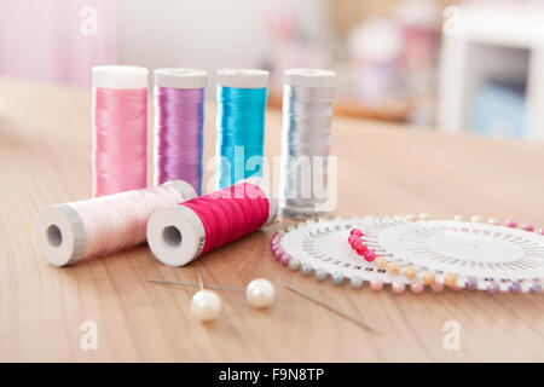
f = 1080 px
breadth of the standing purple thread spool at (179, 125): 1.9 cm
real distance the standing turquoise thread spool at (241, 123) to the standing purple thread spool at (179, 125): 2.6 cm
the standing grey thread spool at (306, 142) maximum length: 6.1 cm
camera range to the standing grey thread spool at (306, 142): 43.9 cm
